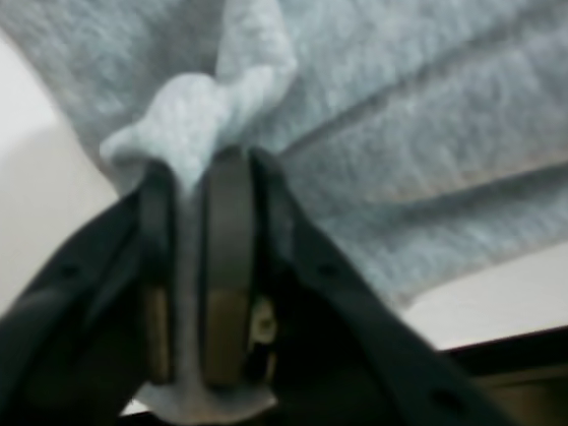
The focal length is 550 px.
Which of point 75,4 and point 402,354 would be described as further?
point 75,4

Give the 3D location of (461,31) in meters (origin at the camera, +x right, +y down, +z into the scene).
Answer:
(0.039, -0.041, 0.131)

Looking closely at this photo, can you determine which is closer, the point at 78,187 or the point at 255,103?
the point at 255,103

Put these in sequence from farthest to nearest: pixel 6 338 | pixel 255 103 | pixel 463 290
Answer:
pixel 463 290, pixel 255 103, pixel 6 338

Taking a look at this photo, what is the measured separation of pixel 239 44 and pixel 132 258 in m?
0.054

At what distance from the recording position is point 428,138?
0.423 feet

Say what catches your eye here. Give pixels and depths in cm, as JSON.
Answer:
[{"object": "hem", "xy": [197, 120], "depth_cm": 10.6}]

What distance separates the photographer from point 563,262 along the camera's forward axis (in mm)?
155

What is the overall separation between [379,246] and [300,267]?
0.060 meters

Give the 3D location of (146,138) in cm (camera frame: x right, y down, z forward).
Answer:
(-2.7, -1.5, 10.6)

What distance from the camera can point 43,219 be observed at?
0.567ft

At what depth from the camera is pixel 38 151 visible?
0.531 feet

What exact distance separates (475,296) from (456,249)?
0.072ft

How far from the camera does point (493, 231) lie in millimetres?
149

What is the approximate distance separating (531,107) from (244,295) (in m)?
0.083

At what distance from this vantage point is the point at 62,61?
148 millimetres

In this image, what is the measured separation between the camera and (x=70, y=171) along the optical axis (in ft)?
0.534

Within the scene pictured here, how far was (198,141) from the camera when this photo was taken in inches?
4.12
